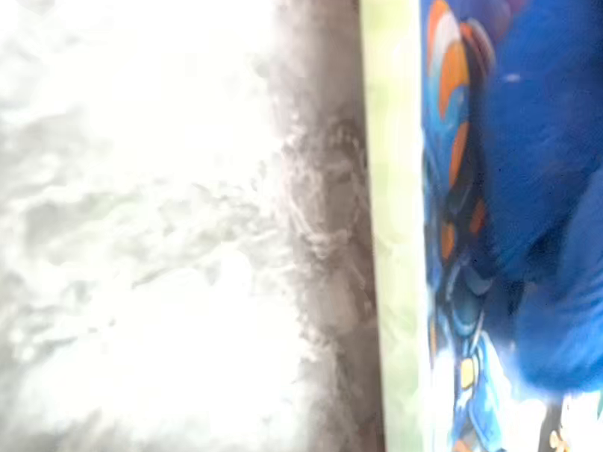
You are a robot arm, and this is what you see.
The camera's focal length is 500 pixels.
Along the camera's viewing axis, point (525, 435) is 13 cm out.
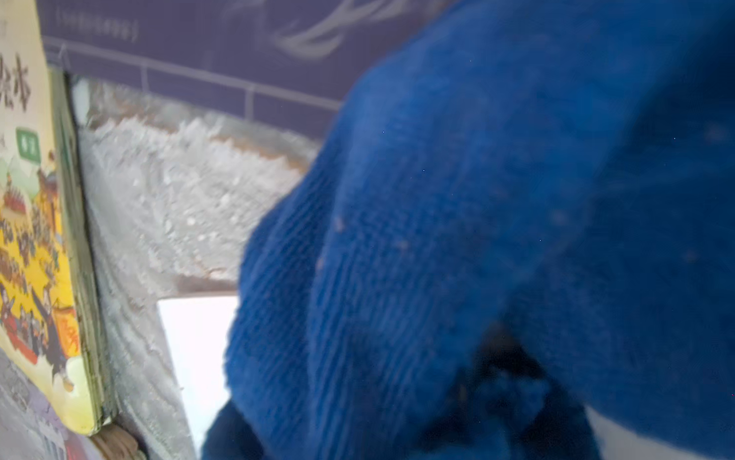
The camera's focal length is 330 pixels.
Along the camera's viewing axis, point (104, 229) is 17 cm out.
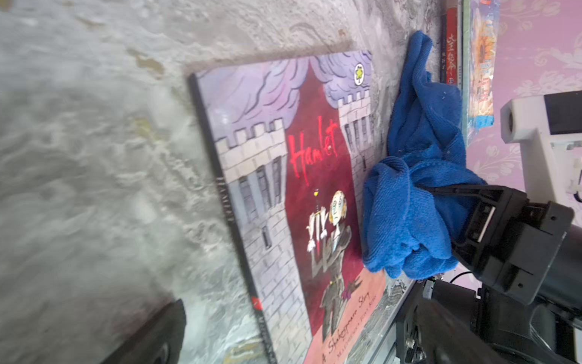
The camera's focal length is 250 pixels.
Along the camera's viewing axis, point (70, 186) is 7 cm out.
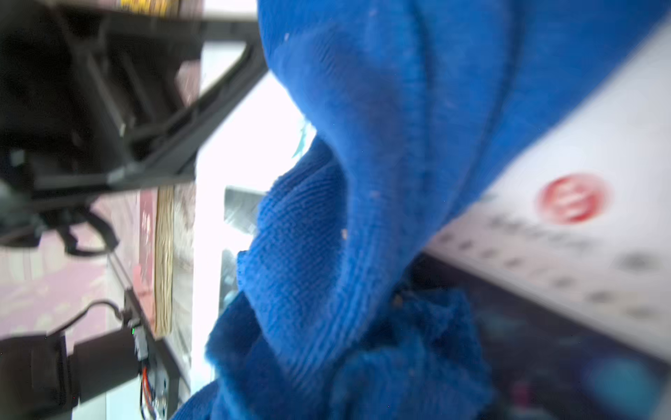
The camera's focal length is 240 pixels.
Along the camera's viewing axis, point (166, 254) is 25 cm out.
